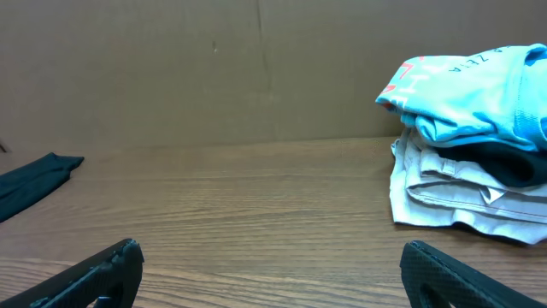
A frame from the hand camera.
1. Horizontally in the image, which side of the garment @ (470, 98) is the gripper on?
left
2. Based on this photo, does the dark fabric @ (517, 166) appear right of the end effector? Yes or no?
yes
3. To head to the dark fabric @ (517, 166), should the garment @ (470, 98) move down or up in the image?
down
